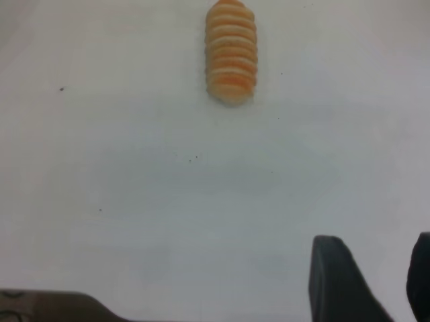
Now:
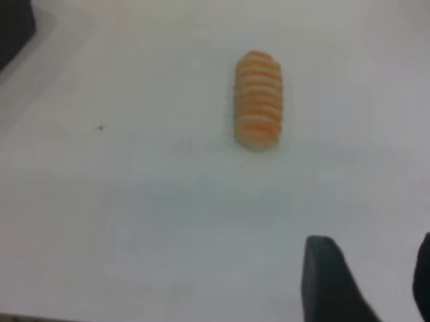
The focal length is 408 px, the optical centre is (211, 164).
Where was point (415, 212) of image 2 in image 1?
[394, 162]
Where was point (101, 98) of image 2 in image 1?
[61, 56]
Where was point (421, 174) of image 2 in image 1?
[400, 123]
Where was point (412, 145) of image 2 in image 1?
[391, 94]
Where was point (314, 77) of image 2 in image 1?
[290, 26]
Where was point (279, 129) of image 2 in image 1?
[254, 83]
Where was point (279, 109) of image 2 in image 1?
[254, 61]
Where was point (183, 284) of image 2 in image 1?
[160, 248]
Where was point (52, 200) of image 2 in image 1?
[14, 168]
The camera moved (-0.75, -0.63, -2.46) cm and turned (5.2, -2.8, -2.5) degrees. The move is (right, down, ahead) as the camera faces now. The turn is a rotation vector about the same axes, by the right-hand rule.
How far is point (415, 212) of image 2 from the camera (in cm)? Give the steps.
In image 1: (394, 162)
Lens distortion: small
Without the rotation = (394, 162) rotated by (-5.2, 2.8, 2.5) degrees = (419, 208)
Disparity in x = 419 - 415 = 4 px, too small to triangulate
Estimated depth ≈ 47.9 cm
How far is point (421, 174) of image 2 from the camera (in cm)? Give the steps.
In image 1: (400, 123)
Lens distortion: small
Without the rotation = (400, 123) rotated by (-5.2, 2.8, 2.5) degrees = (425, 168)
Disparity in y = 168 - 174 = -6 px, too small to triangulate
Estimated depth ≈ 50.3 cm
